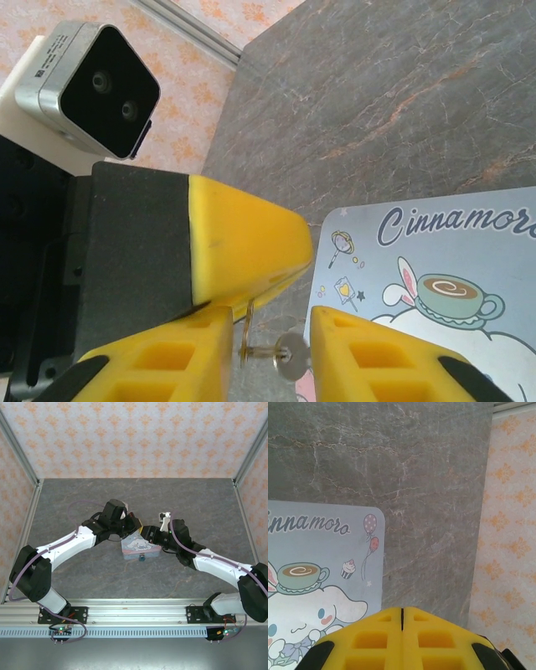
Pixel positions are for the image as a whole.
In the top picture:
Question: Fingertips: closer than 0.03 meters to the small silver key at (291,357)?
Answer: Yes.

